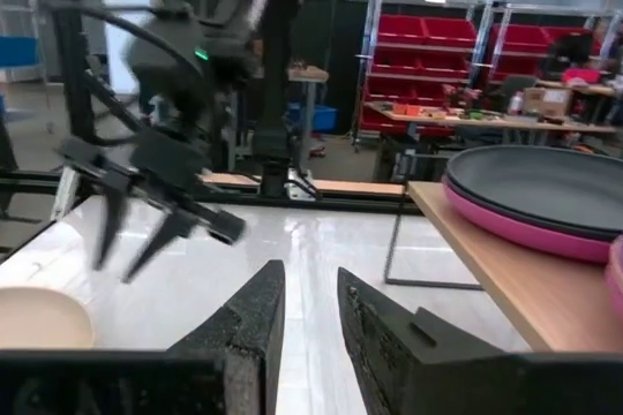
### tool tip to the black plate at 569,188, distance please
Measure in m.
0.395 m

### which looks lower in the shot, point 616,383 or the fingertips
point 616,383

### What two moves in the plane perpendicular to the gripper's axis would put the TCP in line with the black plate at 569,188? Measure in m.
0.291 m to the right, 0.055 m down

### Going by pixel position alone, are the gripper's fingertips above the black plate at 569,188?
no

